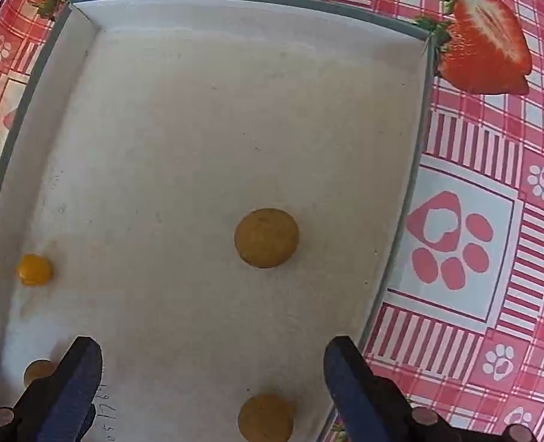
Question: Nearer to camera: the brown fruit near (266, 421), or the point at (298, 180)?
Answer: the brown fruit near (266, 421)

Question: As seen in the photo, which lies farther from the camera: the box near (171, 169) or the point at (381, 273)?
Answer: the box near (171, 169)

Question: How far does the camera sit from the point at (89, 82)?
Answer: ~19.8 cm

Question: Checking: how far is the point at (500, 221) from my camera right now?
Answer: ~15.6 cm

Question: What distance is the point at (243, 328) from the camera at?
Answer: ~16.6 cm

